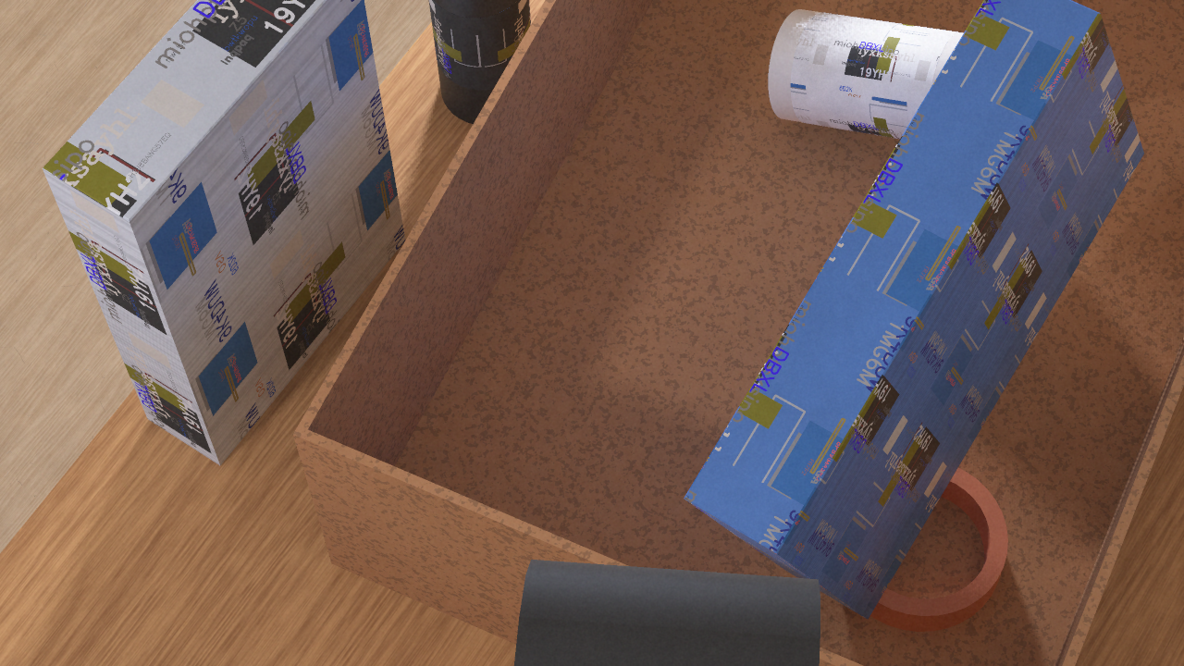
[request] In this photo, does the spot at (978, 97) lie less than 0.5 m from the point the shot was taken from?
[reply] no
[request] Compute the depth of the spot at (665, 251) in camera coordinates. (Unit: meters) Leave out the unit.
[reply] 1.42
[request] Estimate the real-world distance between the spot at (602, 496) and the box at (233, 205). (Unit: meters) Leave out the unit.
[reply] 0.29
[request] what is distance between the spot at (1144, 289) and the spot at (236, 555)
(Unit: meters) Leave out the unit.
[reply] 0.56
[request] What is the depth value of the box at (233, 205)? (Unit: meters) Leave out the unit.
[reply] 1.20
